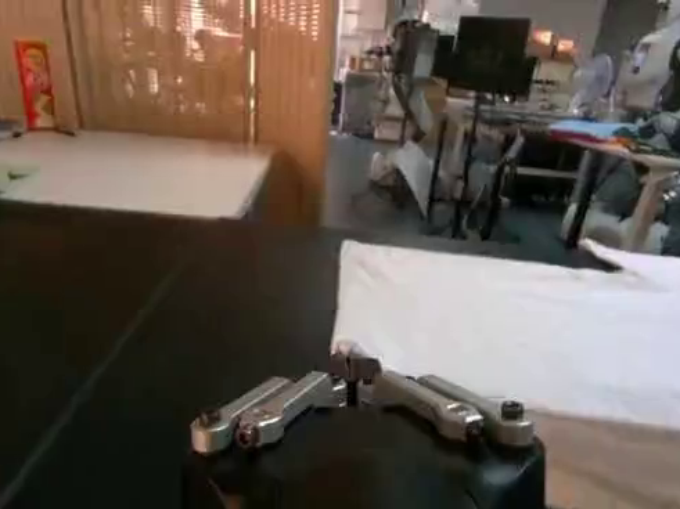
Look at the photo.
How far is point [387, 340] from where the picture was taken? Give it in cm. Leave out the unit. -> 41.3
Okay, how far behind point [247, 267] does point [589, 220] sit? Give it in cm. Leave out the unit. -> 234.7
Point [452, 179] is how far from the camera? Give it in cm. Leave out the unit. -> 352.9
How much further from the lens than point [89, 483] is point [305, 343]? Give it in cm. Leave out the unit. -> 14.5
Say the depth of the white shirt at pixel [550, 334]. Give it in cm. Leave out the unit. -> 44.9
Please report the distance between the lens and point [299, 278]. Give it in cm. Leave out the unit. -> 51.2
How far is point [247, 267] away from the white shirt at pixel [550, 334]? Give it in cm. Leave out the unit. -> 32.6
